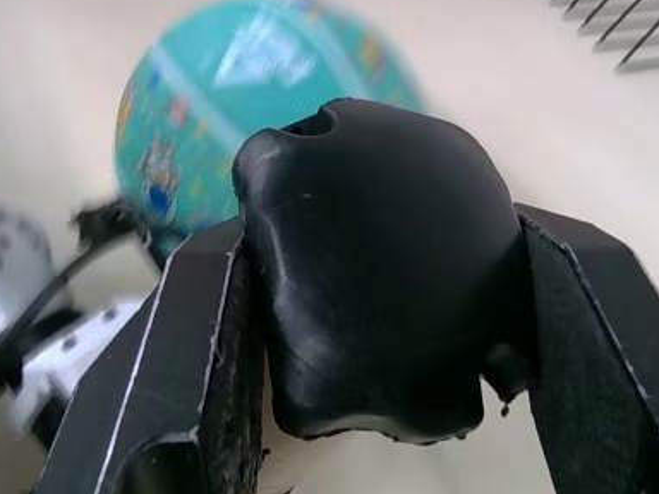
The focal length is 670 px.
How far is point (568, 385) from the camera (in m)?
0.071
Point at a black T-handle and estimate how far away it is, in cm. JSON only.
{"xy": [369, 271], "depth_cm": 7.7}
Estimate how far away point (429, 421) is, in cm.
7.6
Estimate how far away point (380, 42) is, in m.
0.354
